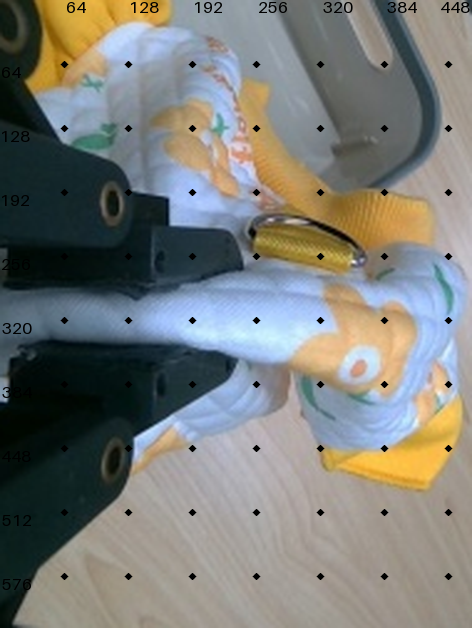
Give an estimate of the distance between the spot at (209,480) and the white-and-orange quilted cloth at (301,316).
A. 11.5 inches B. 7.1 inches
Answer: A
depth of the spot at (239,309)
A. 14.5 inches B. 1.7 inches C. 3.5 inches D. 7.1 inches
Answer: C
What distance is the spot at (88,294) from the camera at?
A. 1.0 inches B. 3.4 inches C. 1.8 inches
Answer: B
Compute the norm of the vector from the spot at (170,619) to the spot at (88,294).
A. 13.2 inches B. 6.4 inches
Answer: A
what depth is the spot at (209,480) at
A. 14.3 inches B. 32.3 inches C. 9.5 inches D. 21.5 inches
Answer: A
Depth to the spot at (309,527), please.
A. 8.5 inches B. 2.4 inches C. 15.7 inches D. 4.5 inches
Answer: C
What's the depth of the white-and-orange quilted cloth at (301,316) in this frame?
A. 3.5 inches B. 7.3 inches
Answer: A
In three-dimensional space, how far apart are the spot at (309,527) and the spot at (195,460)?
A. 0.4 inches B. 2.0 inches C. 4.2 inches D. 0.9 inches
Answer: C
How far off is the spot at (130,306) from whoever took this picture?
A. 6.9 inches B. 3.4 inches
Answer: B
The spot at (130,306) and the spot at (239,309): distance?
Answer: 0.7 inches.
